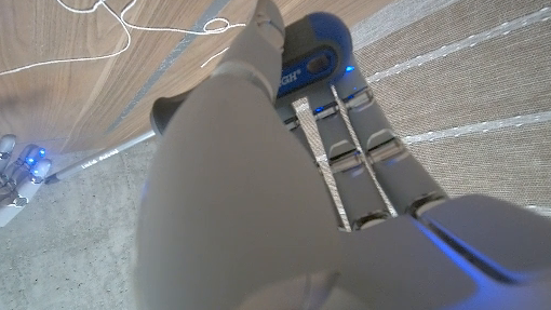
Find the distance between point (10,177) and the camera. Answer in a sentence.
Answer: It's roughly 28.5 cm from the lens.
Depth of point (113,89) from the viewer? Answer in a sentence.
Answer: It's about 40.3 cm away.
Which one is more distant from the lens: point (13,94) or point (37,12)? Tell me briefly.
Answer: Point (13,94).
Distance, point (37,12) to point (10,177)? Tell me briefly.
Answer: Estimated: 21.2 cm.
